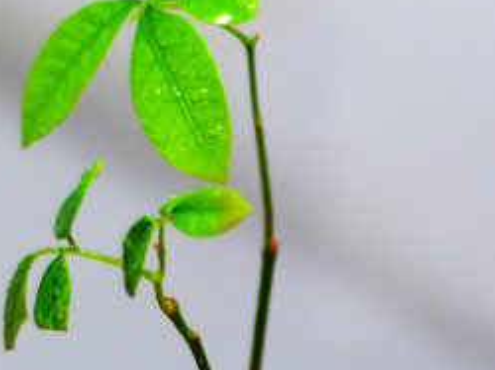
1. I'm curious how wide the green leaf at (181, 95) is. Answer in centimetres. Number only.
1.1
